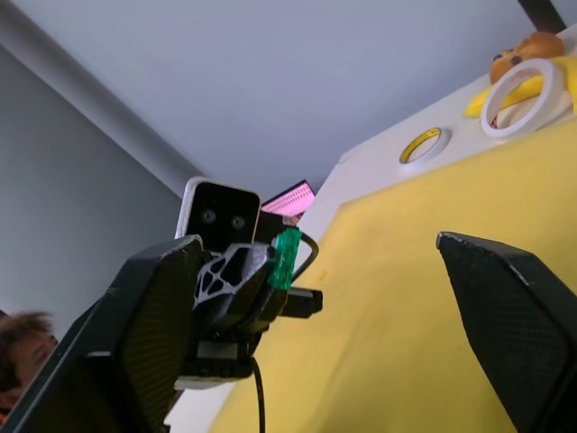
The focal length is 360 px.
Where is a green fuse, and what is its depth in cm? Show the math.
Pixel: (287, 243)
Endpoints: (277, 288), (290, 228)
Apparent size = sqrt((290 - 277)^2 + (288 - 228)^2) = 61 px
True size ≈ 2.1 cm
Distance = focal length * true size / apparent size = 360 * 2.1 / 61 = 12.4 cm
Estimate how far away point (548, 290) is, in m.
0.065
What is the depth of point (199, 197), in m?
0.207
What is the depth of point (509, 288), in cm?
7.0
